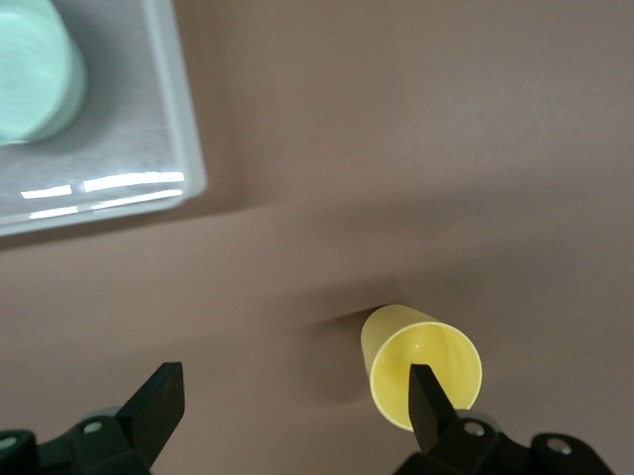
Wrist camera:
Q: Please give distance of the surface at (x=183, y=222) from the surface at (x=518, y=179).
a: 28.3 centimeters b: 13.6 centimeters
A: a: 28.3 centimeters
Q: Checking: how far is the surface at (x=518, y=179) from my camera right now?
a: 32.8 centimeters b: 55.1 centimeters
A: a: 32.8 centimeters
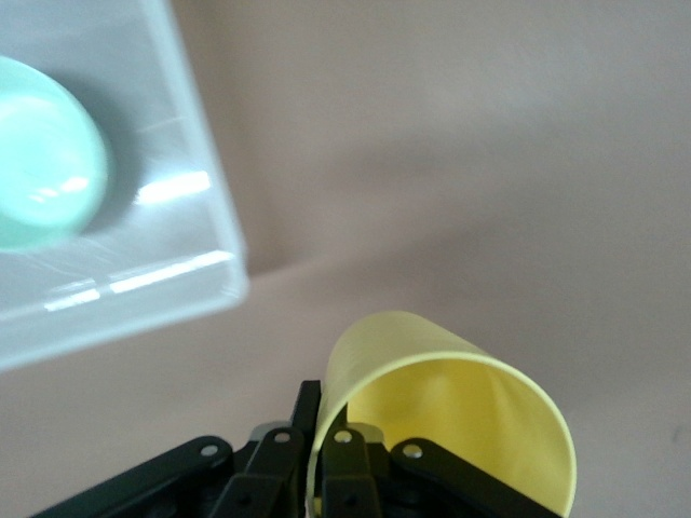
Q: Please give distance of the surface at (x=299, y=223) from the surface at (x=556, y=195).
a: 22.1 centimeters b: 42.9 centimeters
A: a: 22.1 centimeters
Q: Checking: how far is the surface at (x=299, y=223) from my camera right now?
a: 63.2 centimeters b: 17.7 centimeters c: 9.4 centimeters d: 33.4 centimeters
A: d: 33.4 centimeters
